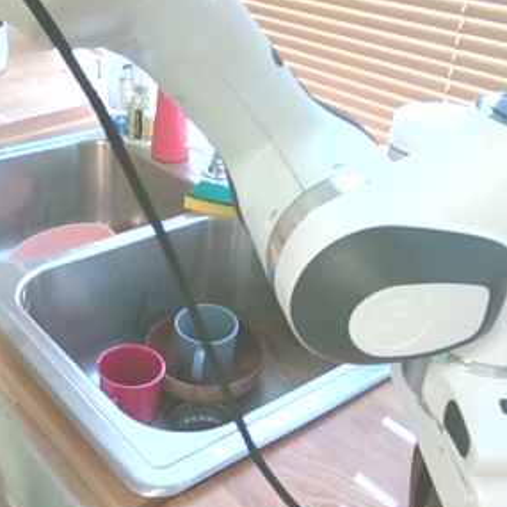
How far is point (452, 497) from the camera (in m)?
0.442
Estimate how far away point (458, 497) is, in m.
0.434
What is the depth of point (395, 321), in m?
0.342
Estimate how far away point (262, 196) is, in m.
0.403
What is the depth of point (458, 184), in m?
0.331
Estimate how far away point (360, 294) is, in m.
0.330
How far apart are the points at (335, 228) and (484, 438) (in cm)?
14.7
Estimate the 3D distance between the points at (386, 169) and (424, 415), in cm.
20.9
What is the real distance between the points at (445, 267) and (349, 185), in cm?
6.3
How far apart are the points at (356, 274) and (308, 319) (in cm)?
3.5
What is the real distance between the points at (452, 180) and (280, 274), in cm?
9.2
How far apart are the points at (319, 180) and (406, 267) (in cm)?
7.3
